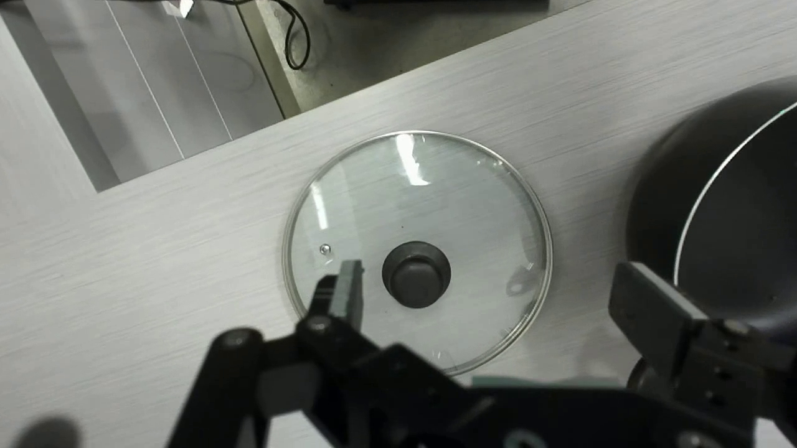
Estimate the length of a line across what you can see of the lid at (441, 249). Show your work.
Actual size ≈ 25.3 cm
Opposite edges: (299, 195), (547, 290)
Apparent size = √((547 − 299)² + (290 − 195)²) = 266 px
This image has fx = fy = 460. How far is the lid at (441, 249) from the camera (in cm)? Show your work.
Distance from the camera = focal length × actual size / apparent size = 460 × 25.3 / 266 = 43.8 cm
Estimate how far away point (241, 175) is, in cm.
42.6
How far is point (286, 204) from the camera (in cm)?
43.1
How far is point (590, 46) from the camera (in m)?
0.380
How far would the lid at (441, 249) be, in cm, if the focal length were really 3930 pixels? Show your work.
Distance from the camera = focal length × actual size / apparent size = 3930 × 25.3 / 266 = 373.8 cm
